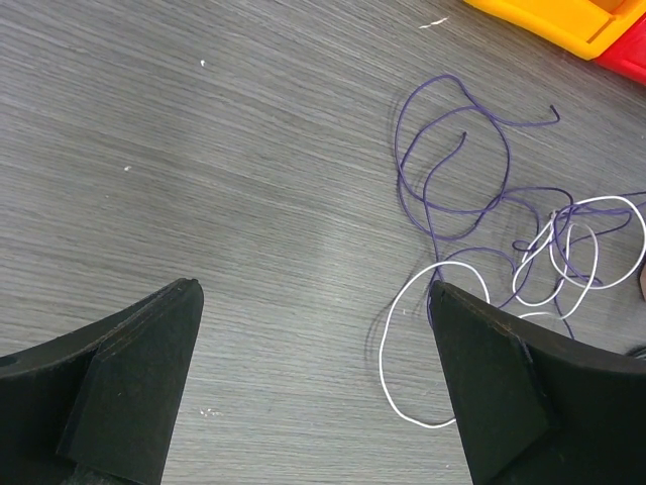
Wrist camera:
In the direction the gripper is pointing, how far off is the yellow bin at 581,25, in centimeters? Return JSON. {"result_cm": 20.0}
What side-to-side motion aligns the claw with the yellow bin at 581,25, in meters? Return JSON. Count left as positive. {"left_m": -0.180}
